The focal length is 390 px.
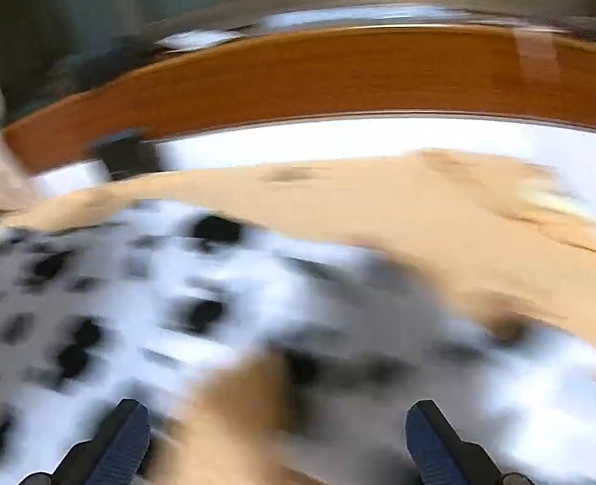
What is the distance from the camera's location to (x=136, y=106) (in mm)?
488

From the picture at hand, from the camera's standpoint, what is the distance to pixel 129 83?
18.38 inches

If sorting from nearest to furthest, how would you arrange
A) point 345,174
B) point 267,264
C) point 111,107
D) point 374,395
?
1. point 374,395
2. point 267,264
3. point 345,174
4. point 111,107

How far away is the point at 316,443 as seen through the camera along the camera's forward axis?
0.550ft

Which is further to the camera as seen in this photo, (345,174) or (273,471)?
(345,174)

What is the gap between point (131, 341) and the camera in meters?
0.22

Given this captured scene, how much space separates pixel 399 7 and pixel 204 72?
25.2cm

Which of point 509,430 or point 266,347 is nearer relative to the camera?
point 509,430

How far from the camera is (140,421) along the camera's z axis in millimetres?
95

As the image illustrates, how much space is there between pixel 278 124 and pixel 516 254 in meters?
0.32

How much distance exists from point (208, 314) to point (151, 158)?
333 millimetres

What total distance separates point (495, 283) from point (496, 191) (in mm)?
129

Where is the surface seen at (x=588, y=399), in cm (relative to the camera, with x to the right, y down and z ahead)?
(17.2, 8.3, 16.3)

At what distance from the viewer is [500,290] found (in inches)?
9.97

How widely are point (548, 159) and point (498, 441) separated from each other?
40.1 cm

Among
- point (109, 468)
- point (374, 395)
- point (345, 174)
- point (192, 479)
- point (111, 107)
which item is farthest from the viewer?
point (111, 107)

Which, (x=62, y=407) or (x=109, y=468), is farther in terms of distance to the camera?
(x=62, y=407)

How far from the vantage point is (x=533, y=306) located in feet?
0.78

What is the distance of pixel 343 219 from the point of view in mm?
325

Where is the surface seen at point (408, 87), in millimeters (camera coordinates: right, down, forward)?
(128, -184, 413)

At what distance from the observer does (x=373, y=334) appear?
0.22 metres

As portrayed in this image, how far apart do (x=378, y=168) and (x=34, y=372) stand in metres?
0.37

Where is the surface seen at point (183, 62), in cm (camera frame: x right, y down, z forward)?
(-14.1, -23.5, 44.0)
